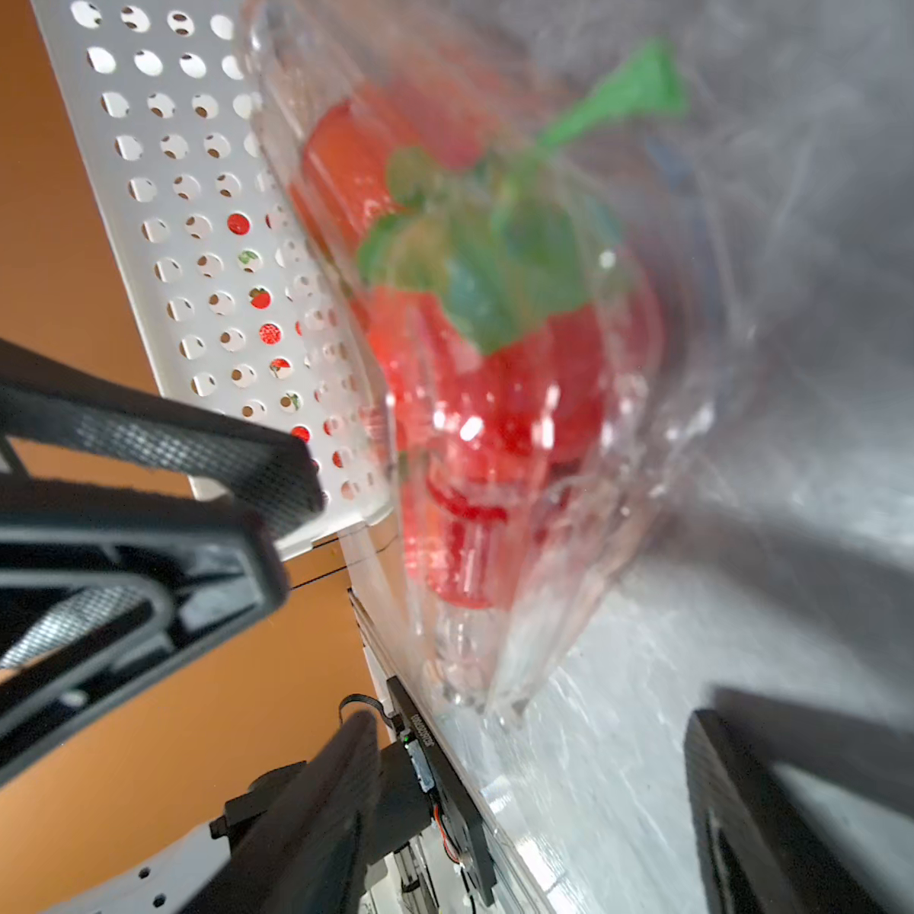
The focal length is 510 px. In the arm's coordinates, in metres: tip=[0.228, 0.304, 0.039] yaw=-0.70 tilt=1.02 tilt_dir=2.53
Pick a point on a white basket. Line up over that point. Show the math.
White basket: pixel (159, 93)
Spot straight below the gripper: (649, 667)
Offset right in the image ~ -0.233 m
Offset up in the image ~ 0.102 m
Image right, in the arm's axes = (cos(yaw), sin(yaw)) = (cos(-0.70), sin(-0.70)) = (0.765, -0.644)
Image up, in the arm's axes = (-sin(yaw), cos(yaw)) = (0.644, 0.765)
Move = offset right * image right + offset up * image up = -0.233 * (0.765, -0.644) + 0.102 * (0.644, 0.765) = (-0.113, 0.228) m
New position = tip + move = (0.228, 0.304) + (-0.113, 0.228) = (0.115, 0.532) m
Distance to move = sqrt((-0.113)**2 + 0.228**2) = 0.254 m
Lined up before moving (within 0.02 m)? 0.254 >= 0.02, so no
